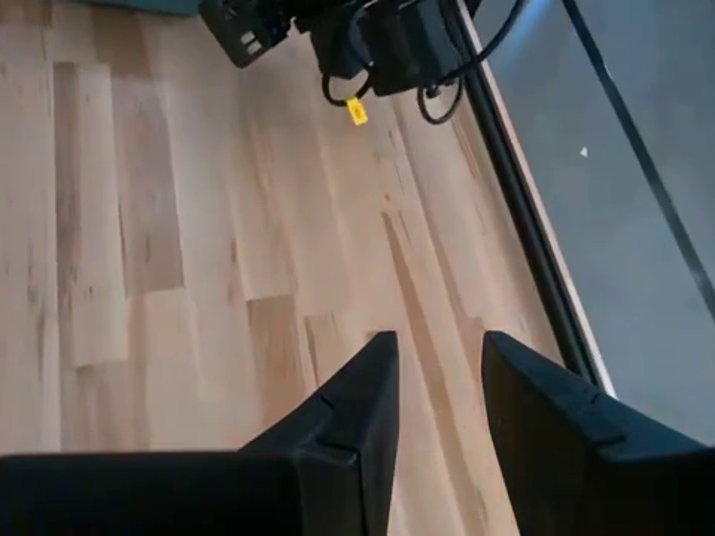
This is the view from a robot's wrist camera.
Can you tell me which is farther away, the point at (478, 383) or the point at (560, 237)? The point at (560, 237)
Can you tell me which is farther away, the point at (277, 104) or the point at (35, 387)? The point at (277, 104)
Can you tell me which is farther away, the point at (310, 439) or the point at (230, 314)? The point at (230, 314)
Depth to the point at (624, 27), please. Approx. 82.8 in
